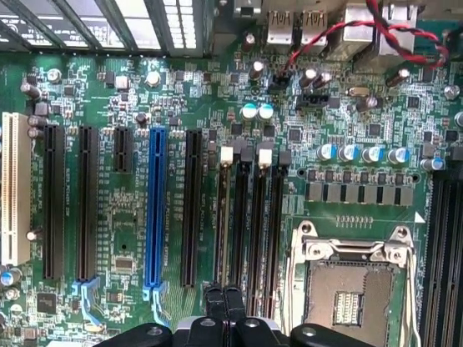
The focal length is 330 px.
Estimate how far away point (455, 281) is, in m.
0.190
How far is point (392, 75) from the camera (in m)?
0.180
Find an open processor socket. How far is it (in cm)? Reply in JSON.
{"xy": [348, 303], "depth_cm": 19.3}
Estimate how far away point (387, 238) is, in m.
0.191
